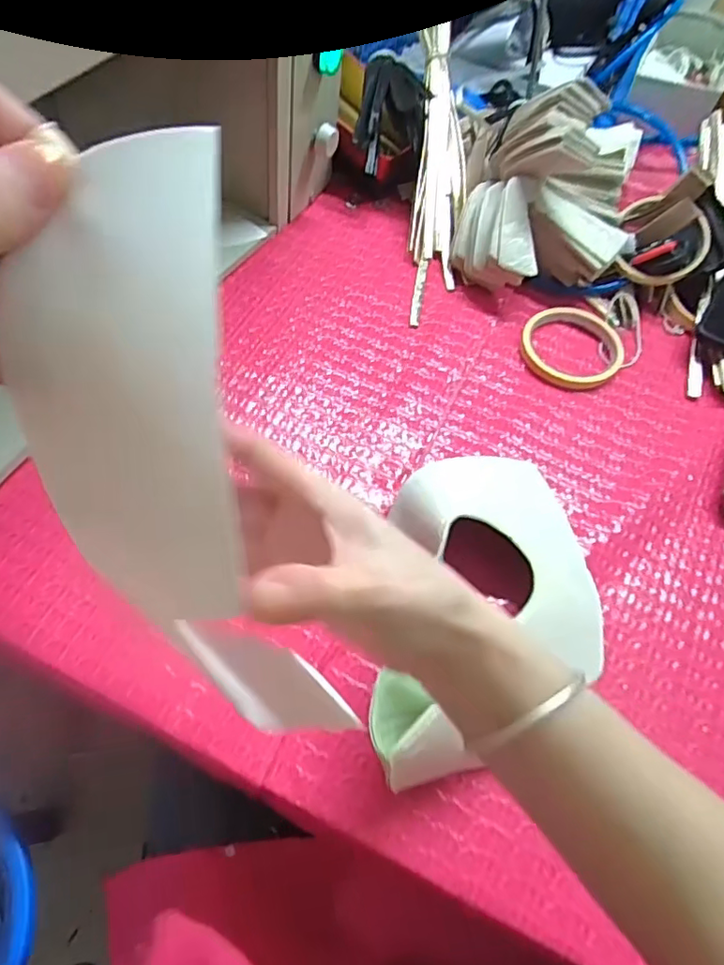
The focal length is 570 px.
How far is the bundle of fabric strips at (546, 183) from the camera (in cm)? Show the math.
Opposite edges: (581, 78), (581, 286)
True span ≈ 19.2 cm
Span in pixels = 286 − 78 = 208 px
Distance = focal length × true span ÷ span in pixels = 570 × 19.2 ÷ 208 = 52.6 cm
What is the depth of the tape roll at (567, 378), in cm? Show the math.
Opposite edges: (519, 349), (625, 349)
True span ≈ 9.6 cm
Span in pixels = 625 − 519 = 106 px
Distance = focal length × true span ÷ span in pixels = 570 × 9.6 ÷ 106 = 51.6 cm
